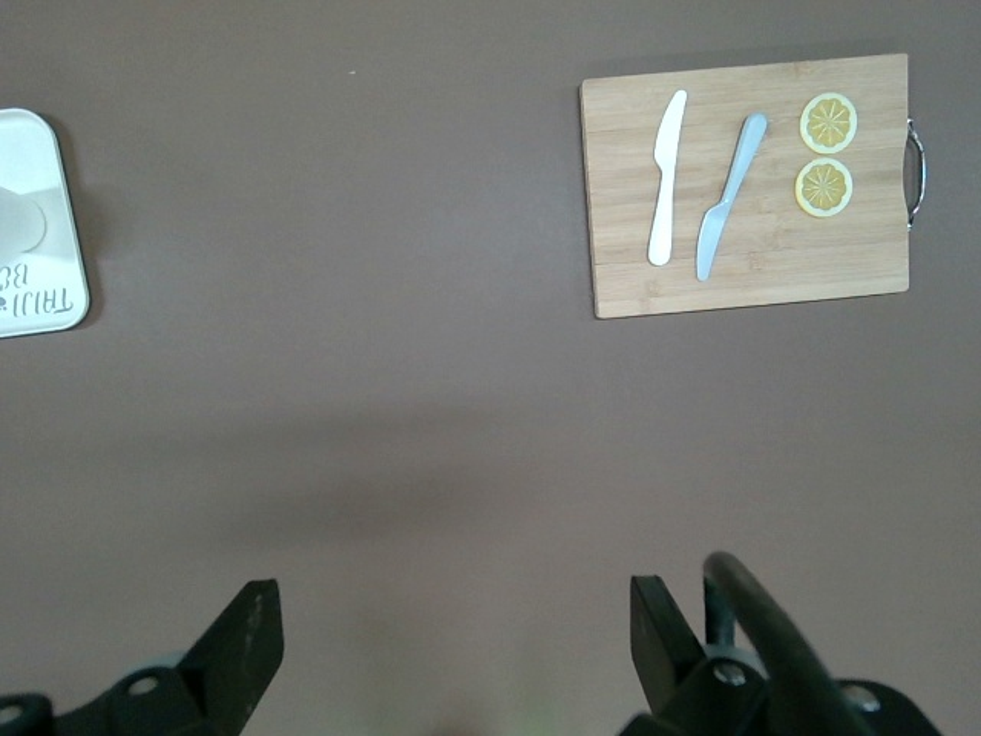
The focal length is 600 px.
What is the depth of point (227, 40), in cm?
58.9
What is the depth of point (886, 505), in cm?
65.1
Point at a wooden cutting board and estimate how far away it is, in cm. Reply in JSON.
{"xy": [782, 253], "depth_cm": 60.8}
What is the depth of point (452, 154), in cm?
60.5
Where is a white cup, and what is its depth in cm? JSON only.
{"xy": [22, 218], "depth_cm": 60.1}
